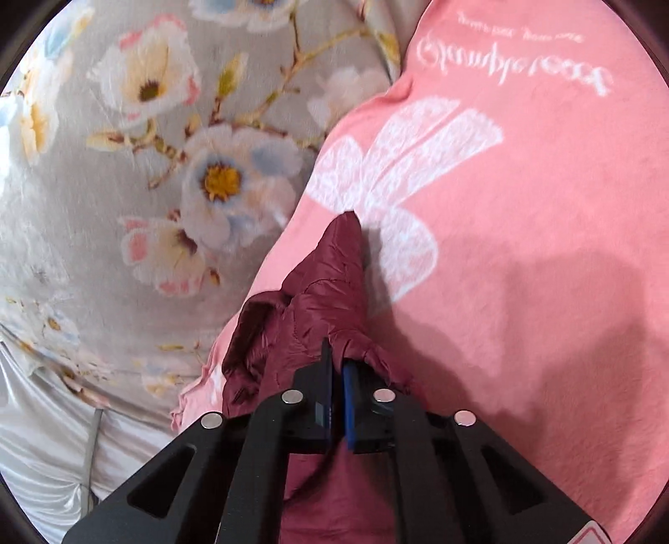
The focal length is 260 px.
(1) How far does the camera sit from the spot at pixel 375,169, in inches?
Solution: 10.5 inches from the camera.
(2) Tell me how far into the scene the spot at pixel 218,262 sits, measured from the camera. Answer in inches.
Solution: Roughly 17.3 inches from the viewpoint.
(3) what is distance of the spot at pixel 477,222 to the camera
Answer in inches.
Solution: It's 5.6 inches away.
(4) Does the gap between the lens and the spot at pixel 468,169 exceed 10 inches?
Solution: No
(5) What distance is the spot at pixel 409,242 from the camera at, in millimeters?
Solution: I'd estimate 191 millimeters.
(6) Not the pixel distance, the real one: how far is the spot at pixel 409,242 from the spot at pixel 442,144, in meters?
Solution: approx 0.099 meters
